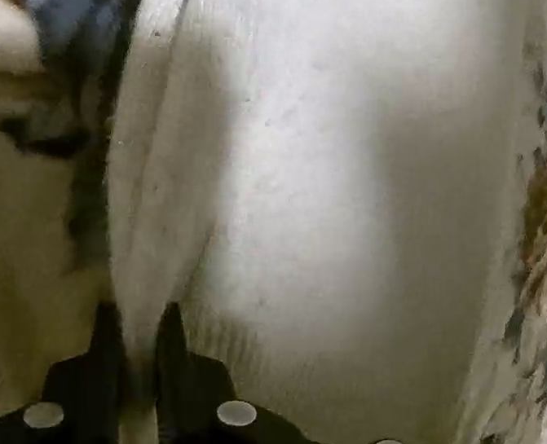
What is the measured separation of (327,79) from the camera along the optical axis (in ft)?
0.594

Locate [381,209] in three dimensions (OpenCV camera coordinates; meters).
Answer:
(0.044, -0.004, 0.200)

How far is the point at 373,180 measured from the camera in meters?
0.196

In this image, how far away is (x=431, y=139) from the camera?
0.220 m

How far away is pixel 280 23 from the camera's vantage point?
0.544ft

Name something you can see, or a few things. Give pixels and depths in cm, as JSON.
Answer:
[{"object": "white knit garment", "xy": [357, 89], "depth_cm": 19.0}]

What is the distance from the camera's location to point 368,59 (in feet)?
0.639

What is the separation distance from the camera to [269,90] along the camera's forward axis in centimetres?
16.3

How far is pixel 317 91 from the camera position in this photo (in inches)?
7.01

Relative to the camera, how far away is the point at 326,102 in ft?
0.593
